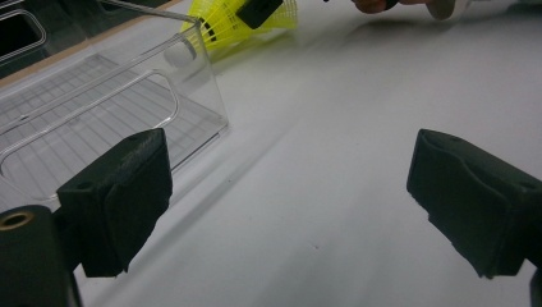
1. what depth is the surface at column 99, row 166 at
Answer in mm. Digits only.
70
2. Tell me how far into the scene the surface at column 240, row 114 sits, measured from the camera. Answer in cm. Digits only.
22.2
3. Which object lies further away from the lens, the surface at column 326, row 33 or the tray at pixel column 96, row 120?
surface at column 326, row 33
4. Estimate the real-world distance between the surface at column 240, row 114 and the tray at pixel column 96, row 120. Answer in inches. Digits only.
5.2
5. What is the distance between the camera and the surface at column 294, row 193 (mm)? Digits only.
161
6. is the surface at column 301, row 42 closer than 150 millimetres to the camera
no
